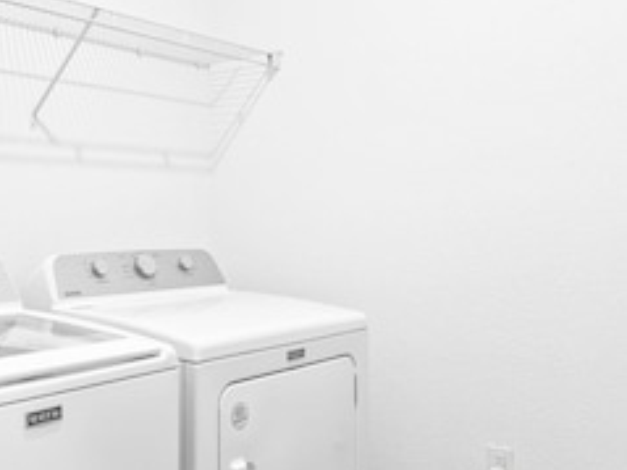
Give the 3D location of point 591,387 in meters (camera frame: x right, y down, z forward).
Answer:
(0.69, 0.39, 2.08)

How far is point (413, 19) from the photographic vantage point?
2.32 m

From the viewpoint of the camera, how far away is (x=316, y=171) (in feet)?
8.22

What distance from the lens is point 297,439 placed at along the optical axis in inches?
70.5

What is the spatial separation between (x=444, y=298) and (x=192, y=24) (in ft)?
4.25

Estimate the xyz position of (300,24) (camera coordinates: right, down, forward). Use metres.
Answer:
(-0.06, -0.71, 2.53)

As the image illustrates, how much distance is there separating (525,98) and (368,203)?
544mm

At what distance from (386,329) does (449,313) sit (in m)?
0.21

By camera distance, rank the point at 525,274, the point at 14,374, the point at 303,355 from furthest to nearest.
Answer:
the point at 525,274, the point at 303,355, the point at 14,374

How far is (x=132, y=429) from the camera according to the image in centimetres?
134

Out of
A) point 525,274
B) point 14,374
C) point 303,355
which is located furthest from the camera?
point 525,274

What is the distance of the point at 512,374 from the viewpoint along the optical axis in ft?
7.15

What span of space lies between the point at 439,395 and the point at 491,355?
0.20m

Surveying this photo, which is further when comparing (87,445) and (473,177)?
(473,177)

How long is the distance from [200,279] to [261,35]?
92 centimetres

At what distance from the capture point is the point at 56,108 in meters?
2.14

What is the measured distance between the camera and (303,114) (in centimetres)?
253

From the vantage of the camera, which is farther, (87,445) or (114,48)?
(114,48)

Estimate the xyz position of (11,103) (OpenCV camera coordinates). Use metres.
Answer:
(-0.87, -0.38, 2.00)

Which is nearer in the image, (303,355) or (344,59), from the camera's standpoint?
(303,355)

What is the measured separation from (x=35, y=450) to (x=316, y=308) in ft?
3.49

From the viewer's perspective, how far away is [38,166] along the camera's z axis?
2.08m

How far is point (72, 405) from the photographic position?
1.21m
